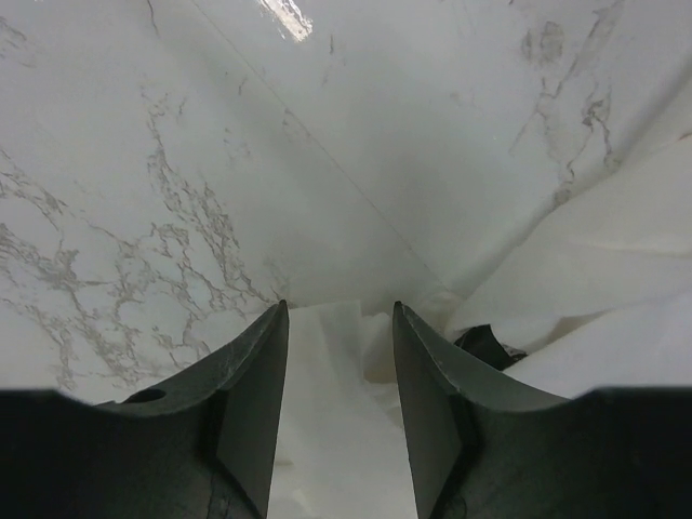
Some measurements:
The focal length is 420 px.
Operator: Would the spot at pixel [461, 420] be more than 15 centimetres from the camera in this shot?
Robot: nope
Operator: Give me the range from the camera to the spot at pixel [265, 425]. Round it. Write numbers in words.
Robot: eleven centimetres
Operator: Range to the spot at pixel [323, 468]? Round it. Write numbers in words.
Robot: twenty-four centimetres
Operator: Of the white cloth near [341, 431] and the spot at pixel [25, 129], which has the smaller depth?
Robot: the spot at pixel [25, 129]
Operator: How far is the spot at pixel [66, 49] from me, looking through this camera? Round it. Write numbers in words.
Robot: fifteen centimetres
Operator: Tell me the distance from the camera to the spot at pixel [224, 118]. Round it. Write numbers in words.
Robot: sixteen centimetres
